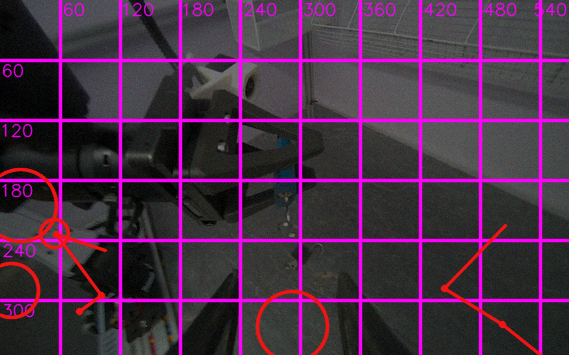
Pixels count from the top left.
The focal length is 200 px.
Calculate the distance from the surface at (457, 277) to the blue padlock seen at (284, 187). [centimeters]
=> 42.4 cm
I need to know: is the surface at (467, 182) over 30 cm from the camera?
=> yes
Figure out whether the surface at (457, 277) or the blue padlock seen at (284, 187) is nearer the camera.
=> the blue padlock seen at (284, 187)
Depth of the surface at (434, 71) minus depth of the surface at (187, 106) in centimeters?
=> 38.9 cm
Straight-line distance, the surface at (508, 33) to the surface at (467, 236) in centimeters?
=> 36.8 cm
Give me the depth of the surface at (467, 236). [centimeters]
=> 40.8 cm
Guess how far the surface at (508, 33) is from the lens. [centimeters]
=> 36.8 cm
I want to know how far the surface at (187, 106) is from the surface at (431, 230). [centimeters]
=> 50.5 cm
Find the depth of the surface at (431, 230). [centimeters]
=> 42.8 cm
